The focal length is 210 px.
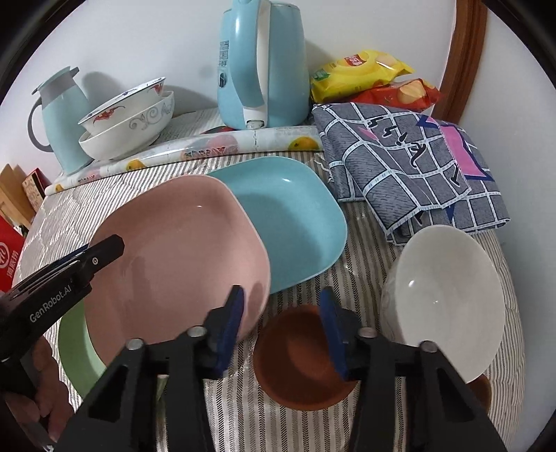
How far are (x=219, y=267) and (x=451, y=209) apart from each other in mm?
263

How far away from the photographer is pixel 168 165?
0.26 metres

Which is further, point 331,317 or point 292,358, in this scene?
point 292,358

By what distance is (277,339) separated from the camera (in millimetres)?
133

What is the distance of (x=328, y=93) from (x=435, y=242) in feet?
0.88

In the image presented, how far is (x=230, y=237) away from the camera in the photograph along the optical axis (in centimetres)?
14.8

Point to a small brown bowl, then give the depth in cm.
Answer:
(299, 362), 13.6 cm

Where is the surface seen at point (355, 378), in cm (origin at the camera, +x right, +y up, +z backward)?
(2.7, -5.3, -6.4)

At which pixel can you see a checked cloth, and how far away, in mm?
(410,167), 202 mm

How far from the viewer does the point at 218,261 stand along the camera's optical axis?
0.475ft

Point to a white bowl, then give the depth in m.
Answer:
(445,299), 0.160 m

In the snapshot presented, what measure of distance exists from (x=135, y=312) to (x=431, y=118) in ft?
1.28

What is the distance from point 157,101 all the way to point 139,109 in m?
0.04

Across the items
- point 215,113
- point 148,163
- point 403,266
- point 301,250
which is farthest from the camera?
point 215,113

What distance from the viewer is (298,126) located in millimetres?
256

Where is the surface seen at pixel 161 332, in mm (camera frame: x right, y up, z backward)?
(-84, -66, -121)

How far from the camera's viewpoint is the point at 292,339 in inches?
5.42

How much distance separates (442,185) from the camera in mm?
199

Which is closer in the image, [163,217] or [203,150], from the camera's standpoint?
[163,217]

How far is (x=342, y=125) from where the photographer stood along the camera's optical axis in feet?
0.65
